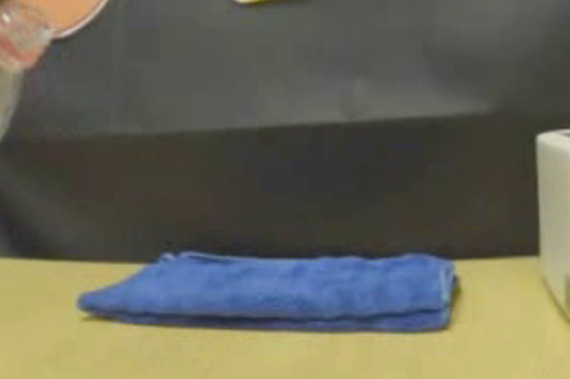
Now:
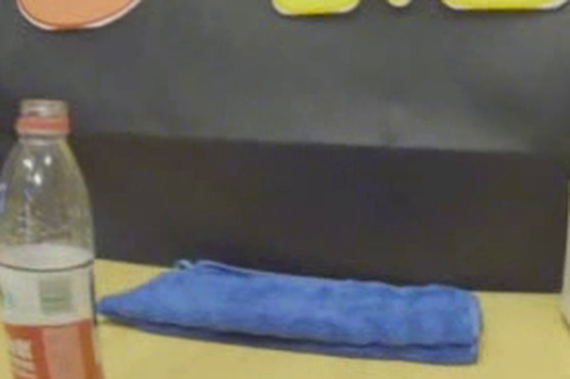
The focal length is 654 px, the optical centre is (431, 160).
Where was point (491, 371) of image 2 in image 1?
[461, 336]
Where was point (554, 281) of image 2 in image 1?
[531, 243]
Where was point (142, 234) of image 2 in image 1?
[127, 234]
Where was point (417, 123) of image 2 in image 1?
[379, 96]
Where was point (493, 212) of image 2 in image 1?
[463, 177]
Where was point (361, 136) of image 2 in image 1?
[326, 114]
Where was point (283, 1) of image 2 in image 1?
out of view
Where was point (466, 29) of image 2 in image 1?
out of view
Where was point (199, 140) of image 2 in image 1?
[171, 134]
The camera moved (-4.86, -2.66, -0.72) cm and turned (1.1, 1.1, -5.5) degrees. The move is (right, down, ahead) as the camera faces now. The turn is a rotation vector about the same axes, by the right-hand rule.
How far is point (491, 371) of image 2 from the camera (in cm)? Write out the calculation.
Same point in image 1: (461, 336)
Lens distortion: too large to triangulate
Depth ≈ 51.5 cm
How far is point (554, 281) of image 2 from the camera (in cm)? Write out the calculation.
Same point in image 1: (531, 243)
Lens distortion: too large to triangulate
Depth ≈ 72.7 cm
